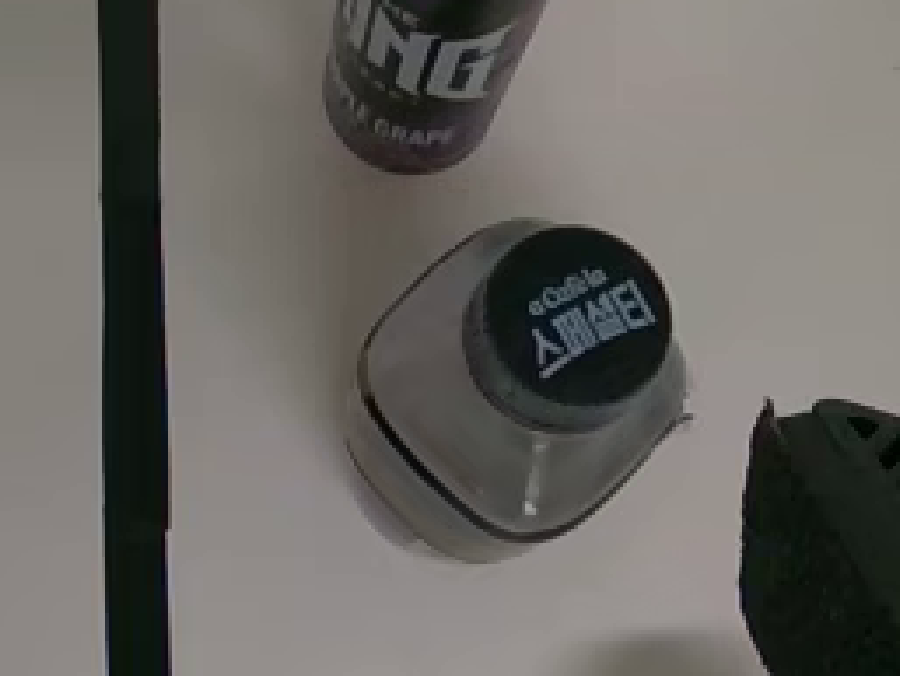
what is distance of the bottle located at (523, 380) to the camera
10.6 in
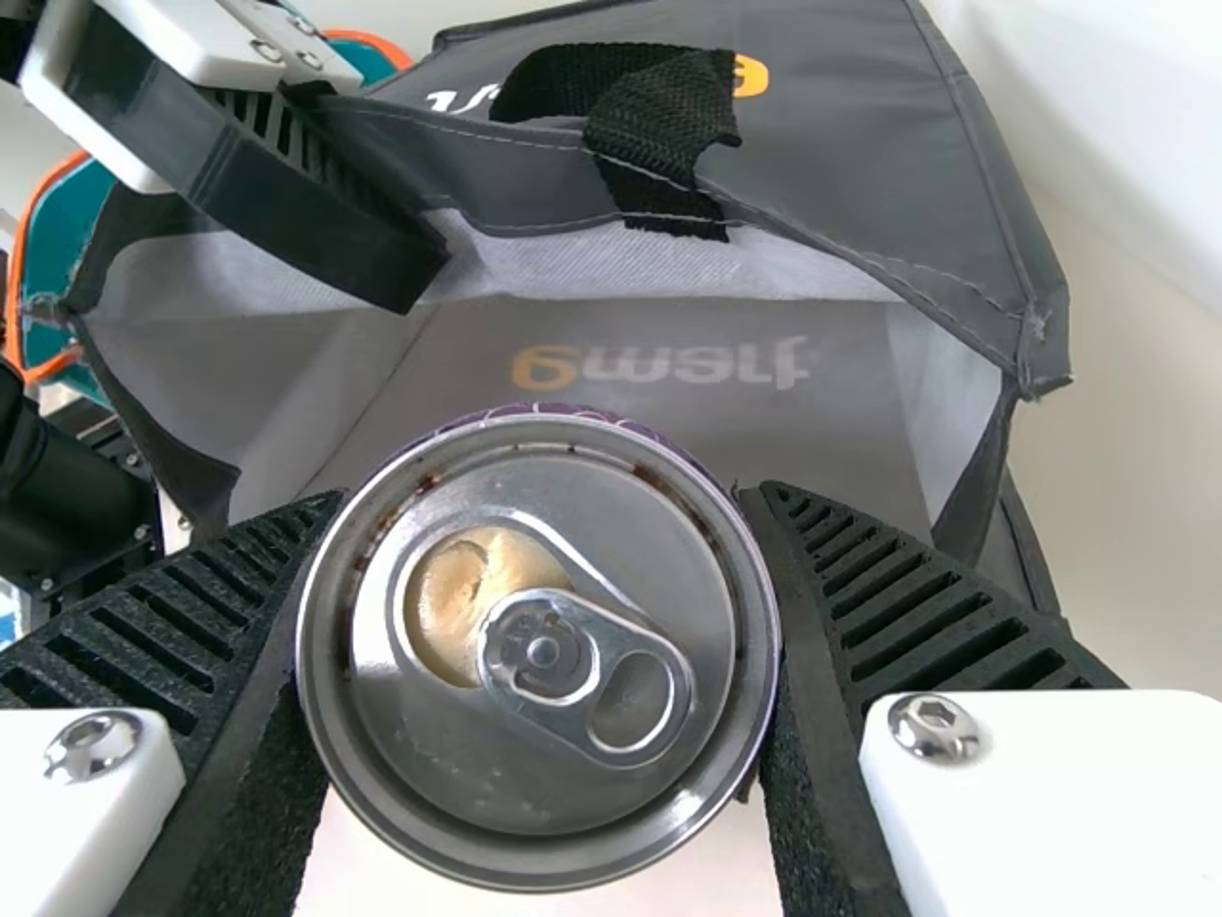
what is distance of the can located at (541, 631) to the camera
3.3 in
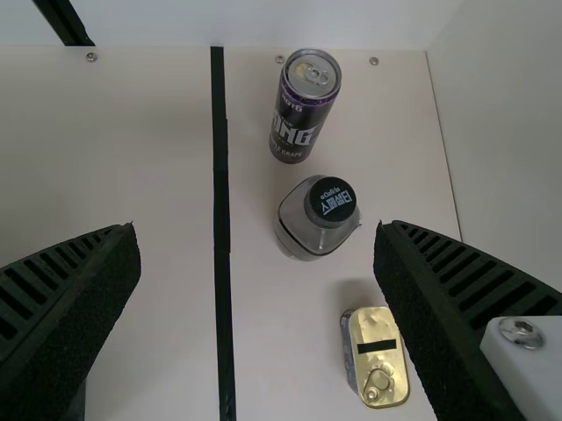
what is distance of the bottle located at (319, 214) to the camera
10.6 in
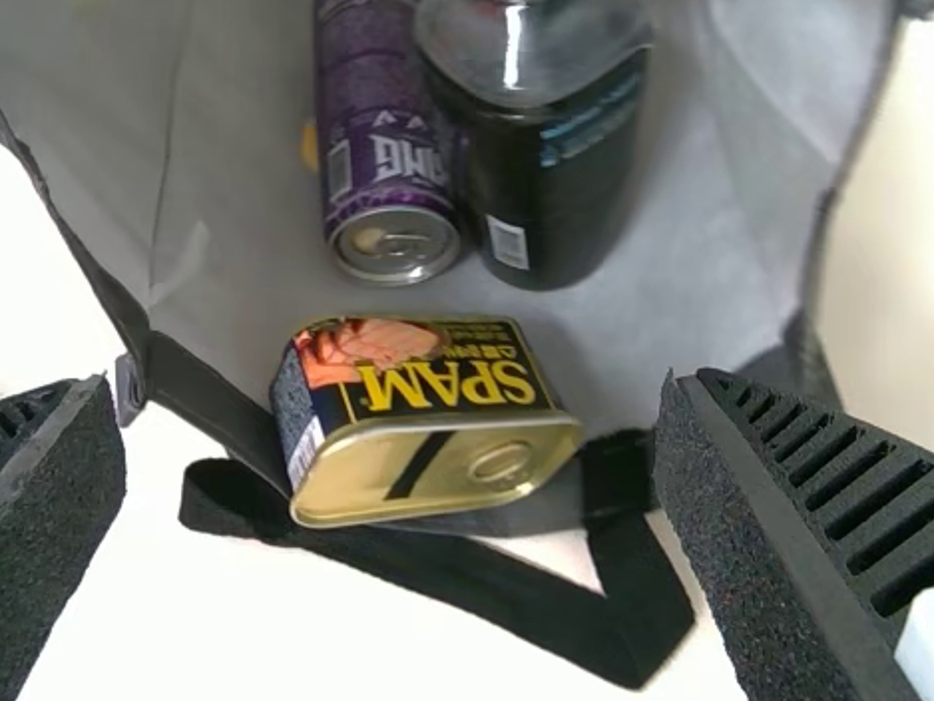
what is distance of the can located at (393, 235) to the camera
12.5 in
